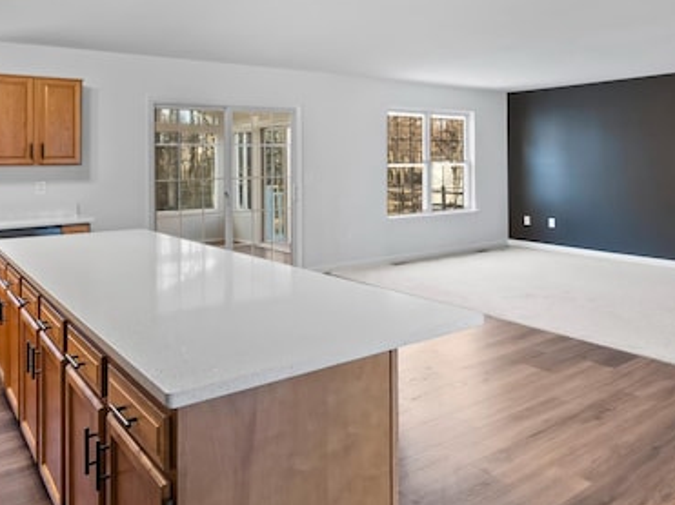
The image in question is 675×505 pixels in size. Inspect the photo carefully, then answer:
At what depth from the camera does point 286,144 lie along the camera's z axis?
6804 millimetres

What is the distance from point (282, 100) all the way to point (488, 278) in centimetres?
301

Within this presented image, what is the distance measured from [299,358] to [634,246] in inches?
301

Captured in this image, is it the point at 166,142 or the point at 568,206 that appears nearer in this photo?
the point at 166,142

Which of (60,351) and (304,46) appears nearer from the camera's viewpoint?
(60,351)

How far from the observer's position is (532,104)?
8.88m

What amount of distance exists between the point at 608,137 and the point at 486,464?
6.50m

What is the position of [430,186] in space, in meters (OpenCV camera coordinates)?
(1.27, -0.93, 8.51)

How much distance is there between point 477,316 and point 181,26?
12.3 feet

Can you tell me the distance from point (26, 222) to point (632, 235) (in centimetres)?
701

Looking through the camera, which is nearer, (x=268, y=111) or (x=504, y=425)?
(x=504, y=425)

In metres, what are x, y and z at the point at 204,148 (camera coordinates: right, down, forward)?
(-1.39, -1.09, 6.16)

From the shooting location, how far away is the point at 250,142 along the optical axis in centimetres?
652

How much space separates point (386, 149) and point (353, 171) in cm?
64

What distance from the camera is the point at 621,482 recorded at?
256 cm

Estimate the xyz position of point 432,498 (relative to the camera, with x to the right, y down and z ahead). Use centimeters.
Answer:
(36, 95, 239)

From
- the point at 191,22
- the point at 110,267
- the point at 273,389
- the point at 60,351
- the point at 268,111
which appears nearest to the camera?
the point at 273,389

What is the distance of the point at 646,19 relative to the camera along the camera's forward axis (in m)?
4.63

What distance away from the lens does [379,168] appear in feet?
25.2

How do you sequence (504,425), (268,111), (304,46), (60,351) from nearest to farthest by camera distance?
(60,351) → (504,425) → (304,46) → (268,111)

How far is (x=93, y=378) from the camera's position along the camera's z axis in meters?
1.57

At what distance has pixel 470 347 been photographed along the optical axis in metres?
4.30

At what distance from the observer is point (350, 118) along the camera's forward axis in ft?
24.0
